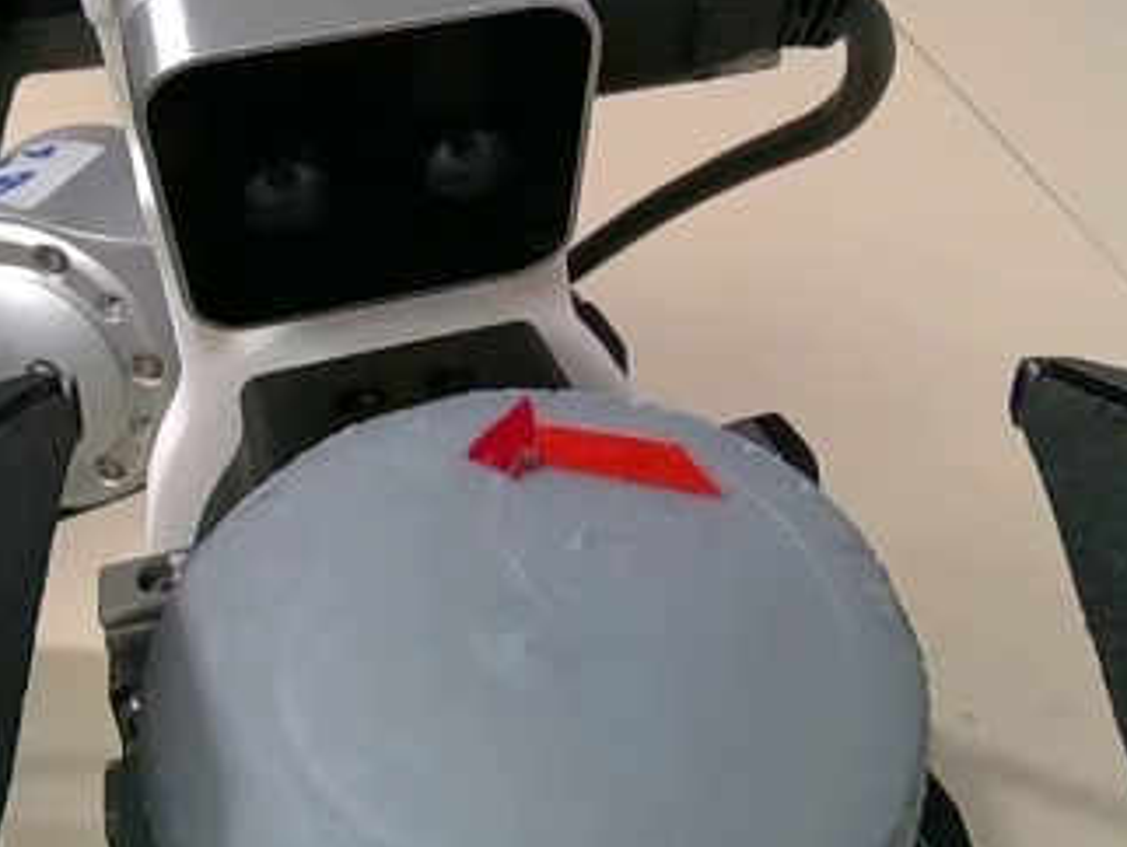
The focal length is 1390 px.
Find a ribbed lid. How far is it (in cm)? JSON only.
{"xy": [544, 761], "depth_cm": 7.0}
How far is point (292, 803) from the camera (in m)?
0.071
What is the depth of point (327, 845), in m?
0.068
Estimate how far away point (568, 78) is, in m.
0.128
